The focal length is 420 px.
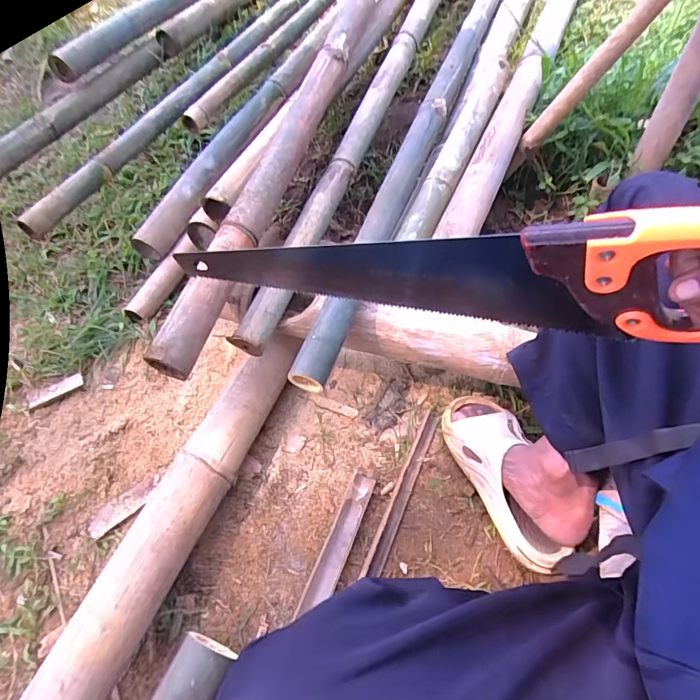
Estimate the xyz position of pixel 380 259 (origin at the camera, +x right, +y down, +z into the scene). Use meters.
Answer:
(0.026, -0.078, 0.361)

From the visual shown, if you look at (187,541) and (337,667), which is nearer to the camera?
(337,667)

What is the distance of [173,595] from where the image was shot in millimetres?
575

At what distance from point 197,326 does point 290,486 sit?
28.7 centimetres

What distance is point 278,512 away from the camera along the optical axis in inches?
25.14

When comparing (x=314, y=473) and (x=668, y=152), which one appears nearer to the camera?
(x=314, y=473)

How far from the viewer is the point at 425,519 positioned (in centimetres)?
63.2

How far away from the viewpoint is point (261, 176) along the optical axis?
657 mm

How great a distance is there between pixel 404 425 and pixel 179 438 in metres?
0.383

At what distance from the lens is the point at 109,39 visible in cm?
106.8

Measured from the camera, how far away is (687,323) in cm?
32.4

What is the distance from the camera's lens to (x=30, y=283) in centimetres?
93.2

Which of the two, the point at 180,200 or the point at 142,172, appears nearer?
the point at 180,200

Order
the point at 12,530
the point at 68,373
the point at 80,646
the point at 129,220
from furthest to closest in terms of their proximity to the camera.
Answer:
1. the point at 129,220
2. the point at 68,373
3. the point at 12,530
4. the point at 80,646

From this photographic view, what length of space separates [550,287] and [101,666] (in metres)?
0.603

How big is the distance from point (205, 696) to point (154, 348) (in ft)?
1.181

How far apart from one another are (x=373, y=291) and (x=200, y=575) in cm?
48.0

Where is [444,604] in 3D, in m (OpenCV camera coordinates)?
(0.067, 0.182, 0.299)

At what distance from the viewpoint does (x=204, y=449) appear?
598 millimetres

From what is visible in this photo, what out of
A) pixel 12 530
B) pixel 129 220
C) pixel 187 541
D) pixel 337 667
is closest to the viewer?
pixel 337 667

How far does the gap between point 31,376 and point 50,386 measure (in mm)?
39

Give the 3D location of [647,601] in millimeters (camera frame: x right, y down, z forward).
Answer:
(174, 147, 245)

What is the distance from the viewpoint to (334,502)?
2.103 feet
